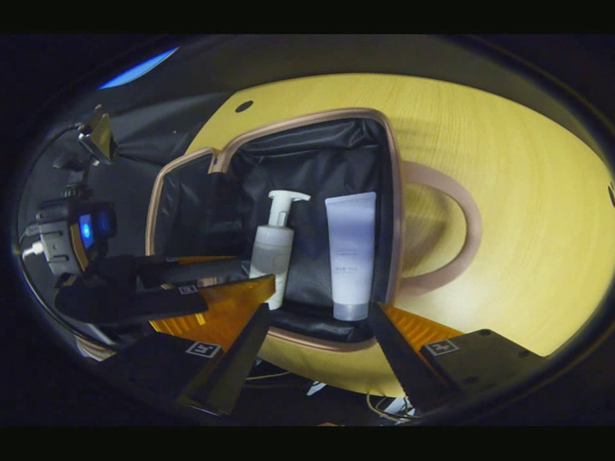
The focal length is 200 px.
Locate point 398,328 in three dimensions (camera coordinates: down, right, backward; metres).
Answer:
(0.067, 0.056, -0.095)

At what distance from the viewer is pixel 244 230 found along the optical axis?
0.276 meters

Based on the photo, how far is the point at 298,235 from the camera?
0.820 ft

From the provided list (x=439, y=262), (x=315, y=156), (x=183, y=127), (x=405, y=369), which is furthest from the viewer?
(x=183, y=127)

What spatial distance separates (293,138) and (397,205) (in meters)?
0.157

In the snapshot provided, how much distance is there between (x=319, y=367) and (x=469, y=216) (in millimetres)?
326

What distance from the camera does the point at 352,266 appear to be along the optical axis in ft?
0.638

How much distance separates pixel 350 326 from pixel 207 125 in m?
0.628

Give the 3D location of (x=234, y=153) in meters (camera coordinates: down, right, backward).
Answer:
(-0.124, -0.103, -0.238)

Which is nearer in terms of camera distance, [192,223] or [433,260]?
[433,260]

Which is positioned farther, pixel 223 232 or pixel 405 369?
pixel 223 232

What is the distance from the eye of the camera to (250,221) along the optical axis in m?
0.275

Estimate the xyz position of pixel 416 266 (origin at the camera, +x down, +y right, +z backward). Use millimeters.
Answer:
(46, 129, -200)

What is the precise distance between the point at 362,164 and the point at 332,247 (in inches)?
4.68

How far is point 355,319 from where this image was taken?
0.189 m

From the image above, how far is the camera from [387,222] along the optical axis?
0.527ft

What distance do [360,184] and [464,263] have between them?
151 millimetres

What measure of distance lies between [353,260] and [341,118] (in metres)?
0.179

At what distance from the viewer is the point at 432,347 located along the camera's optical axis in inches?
2.34

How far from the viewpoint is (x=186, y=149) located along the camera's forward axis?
1.602 feet

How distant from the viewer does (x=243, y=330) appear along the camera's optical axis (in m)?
0.097

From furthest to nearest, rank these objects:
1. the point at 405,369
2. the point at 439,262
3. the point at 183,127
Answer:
the point at 183,127 > the point at 439,262 > the point at 405,369

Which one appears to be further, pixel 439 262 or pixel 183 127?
pixel 183 127
